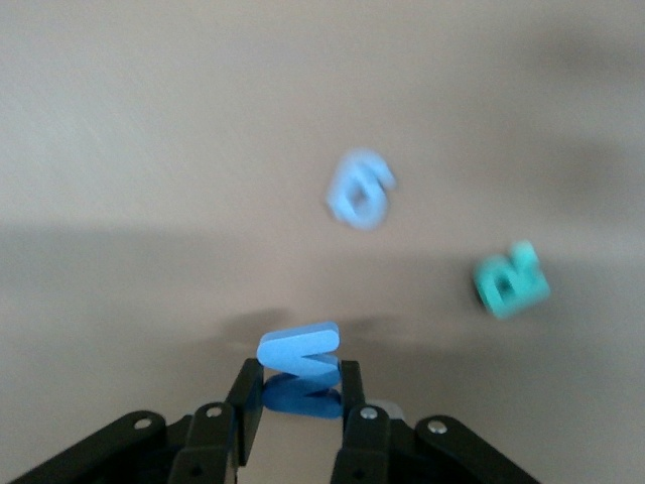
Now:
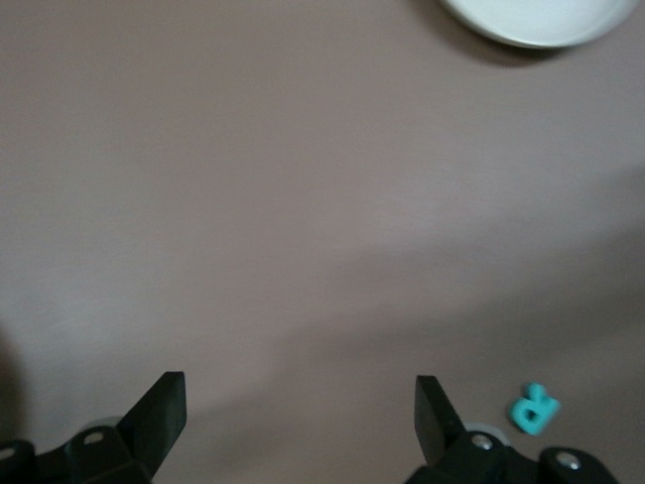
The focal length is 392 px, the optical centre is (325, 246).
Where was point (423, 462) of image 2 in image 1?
on the gripper
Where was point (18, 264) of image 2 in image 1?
out of view
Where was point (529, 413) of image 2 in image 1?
[502, 284]
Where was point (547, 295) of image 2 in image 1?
[602, 142]
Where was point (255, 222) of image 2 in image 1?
out of view
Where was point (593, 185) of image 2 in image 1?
out of view
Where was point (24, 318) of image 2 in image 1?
out of view
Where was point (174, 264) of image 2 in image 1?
out of view
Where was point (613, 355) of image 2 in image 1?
out of view
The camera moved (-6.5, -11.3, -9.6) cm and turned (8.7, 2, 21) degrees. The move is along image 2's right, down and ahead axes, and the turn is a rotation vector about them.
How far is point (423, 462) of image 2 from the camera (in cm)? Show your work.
Match in image 1: it moves with the camera, so can't triangulate
Depth by eye ≈ 29.5 cm
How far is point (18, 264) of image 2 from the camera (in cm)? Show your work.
Match in image 1: out of view, so can't triangulate
Depth by eye ≈ 27.3 cm
